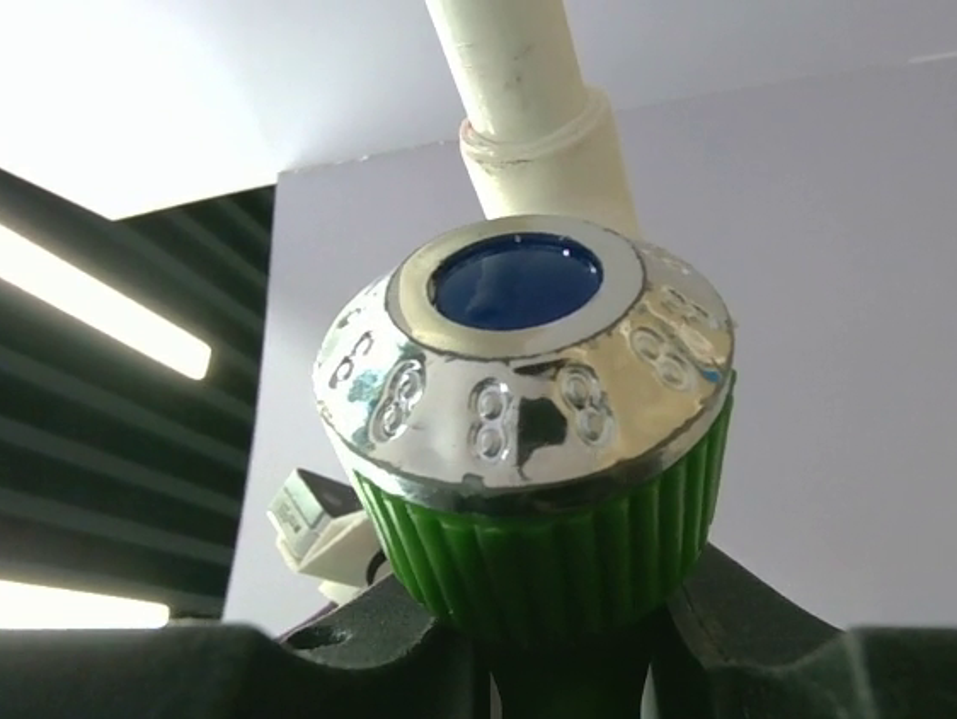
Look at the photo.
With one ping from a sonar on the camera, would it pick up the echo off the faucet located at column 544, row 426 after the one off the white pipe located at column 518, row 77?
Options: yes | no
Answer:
no
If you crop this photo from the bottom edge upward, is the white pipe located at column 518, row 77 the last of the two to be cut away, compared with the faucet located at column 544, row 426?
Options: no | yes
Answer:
yes
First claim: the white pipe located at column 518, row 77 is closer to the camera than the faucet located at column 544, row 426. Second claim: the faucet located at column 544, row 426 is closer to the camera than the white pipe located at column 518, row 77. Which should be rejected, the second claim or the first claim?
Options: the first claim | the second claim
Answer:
the first claim
